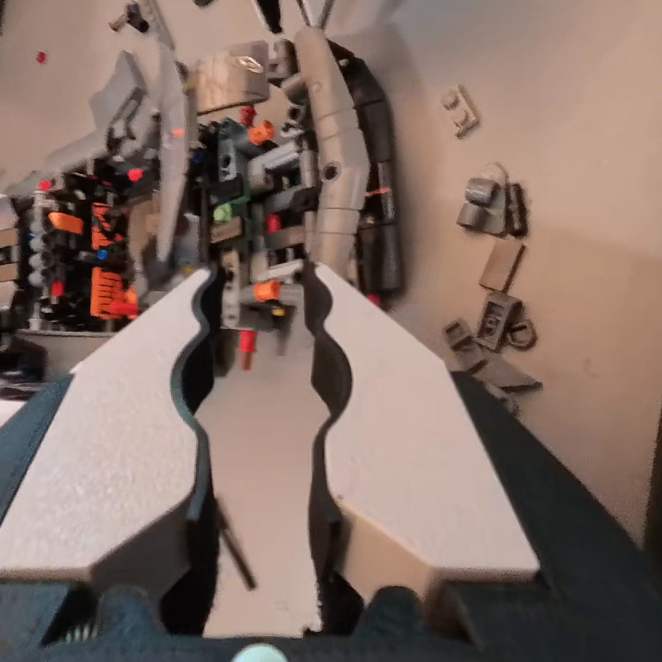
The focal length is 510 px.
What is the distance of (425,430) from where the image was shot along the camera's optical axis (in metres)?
0.09

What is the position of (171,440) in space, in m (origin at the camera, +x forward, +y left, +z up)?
(0.078, 0.025, -0.017)

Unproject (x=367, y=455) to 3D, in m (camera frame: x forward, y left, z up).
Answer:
(0.079, -0.005, -0.019)

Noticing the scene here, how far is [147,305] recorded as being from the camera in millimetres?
178

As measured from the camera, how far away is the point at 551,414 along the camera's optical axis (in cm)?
16.0

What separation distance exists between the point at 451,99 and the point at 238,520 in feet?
0.60

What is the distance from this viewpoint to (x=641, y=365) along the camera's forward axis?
150 mm

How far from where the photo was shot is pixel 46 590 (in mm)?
57

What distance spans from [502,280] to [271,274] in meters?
0.08

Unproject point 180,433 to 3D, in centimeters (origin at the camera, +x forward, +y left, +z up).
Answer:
(7.9, 2.4, -1.6)

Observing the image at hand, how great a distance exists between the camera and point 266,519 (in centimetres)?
20.9

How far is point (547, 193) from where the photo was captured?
0.549 ft

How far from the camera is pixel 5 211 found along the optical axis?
0.22 m

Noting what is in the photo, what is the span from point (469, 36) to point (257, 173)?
8.7cm

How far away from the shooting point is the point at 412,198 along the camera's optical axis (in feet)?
0.63
